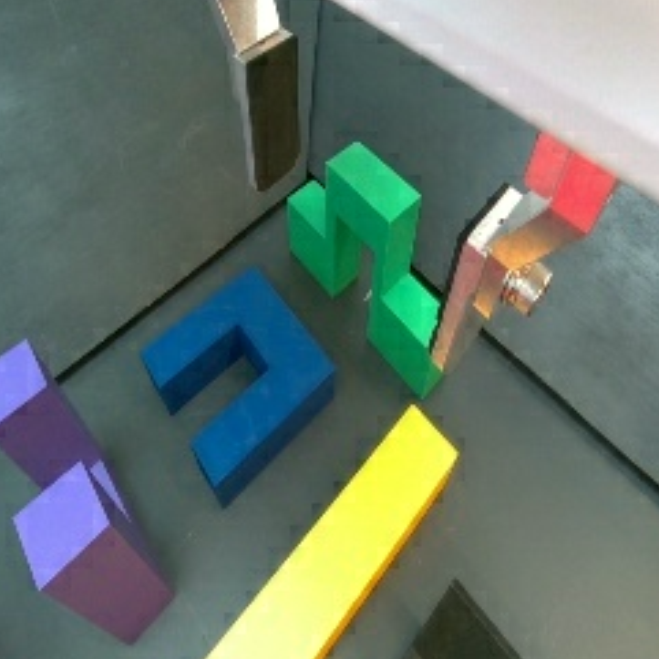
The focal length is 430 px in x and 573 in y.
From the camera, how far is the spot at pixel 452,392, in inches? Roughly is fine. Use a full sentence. The spot at pixel 452,392 sits 13 inches from the camera.
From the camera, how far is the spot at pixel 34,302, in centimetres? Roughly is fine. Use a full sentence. The depth of the spot at pixel 34,302 is 31 centimetres.
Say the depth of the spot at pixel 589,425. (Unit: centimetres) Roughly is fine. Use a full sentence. From where the picture was taken, the spot at pixel 589,425 is about 31 centimetres away.
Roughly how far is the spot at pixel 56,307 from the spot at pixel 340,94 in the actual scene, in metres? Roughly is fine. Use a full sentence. distance from the spot at pixel 56,307 to the spot at pixel 340,94 is roughly 0.29 metres
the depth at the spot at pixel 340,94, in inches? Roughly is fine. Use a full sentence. From where the picture was taken, the spot at pixel 340,94 is about 17 inches away.
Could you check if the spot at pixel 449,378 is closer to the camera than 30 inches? yes
